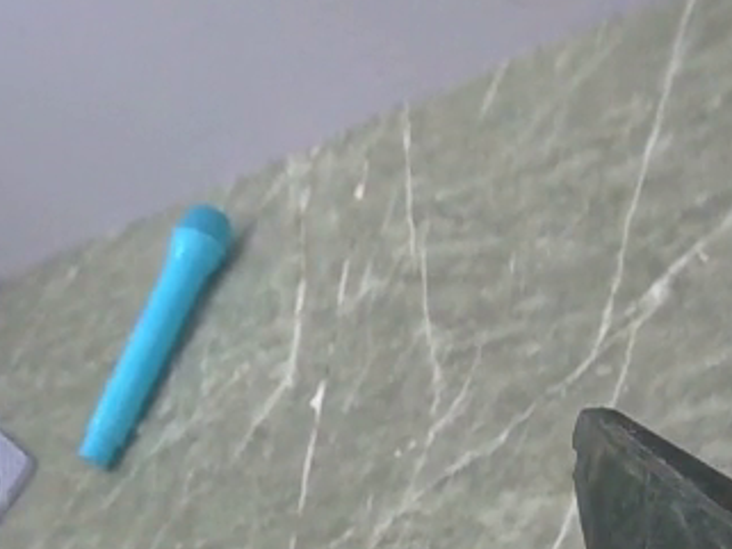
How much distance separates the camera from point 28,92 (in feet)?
2.909

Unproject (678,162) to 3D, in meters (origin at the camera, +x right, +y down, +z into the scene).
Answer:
(0.188, -0.067, 0.611)

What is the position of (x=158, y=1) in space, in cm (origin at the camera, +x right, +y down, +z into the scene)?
(-16.8, -21.9, 79.3)

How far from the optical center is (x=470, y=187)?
2.336ft

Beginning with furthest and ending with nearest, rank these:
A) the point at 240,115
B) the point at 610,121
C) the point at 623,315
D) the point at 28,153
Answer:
the point at 28,153
the point at 240,115
the point at 610,121
the point at 623,315

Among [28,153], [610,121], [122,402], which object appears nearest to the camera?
[610,121]

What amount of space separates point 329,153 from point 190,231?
13.7cm

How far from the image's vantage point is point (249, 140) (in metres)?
0.892

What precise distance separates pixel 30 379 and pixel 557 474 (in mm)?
575

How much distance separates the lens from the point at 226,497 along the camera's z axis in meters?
0.656

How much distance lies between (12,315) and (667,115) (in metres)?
0.698

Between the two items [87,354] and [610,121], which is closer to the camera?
[610,121]

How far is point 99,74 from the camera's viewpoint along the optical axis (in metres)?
0.859

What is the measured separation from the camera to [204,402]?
73.6 cm

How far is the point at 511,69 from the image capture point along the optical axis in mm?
770

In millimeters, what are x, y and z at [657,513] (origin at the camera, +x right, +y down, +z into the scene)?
(33, 27, 112)

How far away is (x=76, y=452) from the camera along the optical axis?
0.794 m

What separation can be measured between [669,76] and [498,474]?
297mm

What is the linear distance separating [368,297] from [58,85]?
0.374 m

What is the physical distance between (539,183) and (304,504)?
0.864 ft

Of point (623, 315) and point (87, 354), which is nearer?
point (623, 315)

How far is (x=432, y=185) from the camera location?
73.9cm
